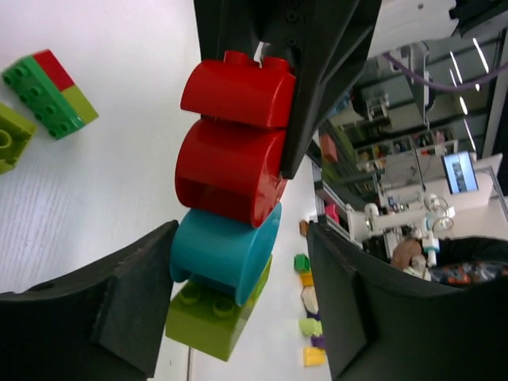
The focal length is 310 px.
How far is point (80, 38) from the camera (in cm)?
31.8
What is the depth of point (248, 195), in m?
0.11
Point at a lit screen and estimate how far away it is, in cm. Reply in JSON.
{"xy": [460, 170], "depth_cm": 278.8}
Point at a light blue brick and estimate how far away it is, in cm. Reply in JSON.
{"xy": [223, 254], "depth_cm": 11.5}
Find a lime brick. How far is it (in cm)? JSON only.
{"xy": [210, 321], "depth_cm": 12.4}
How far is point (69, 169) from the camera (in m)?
0.28
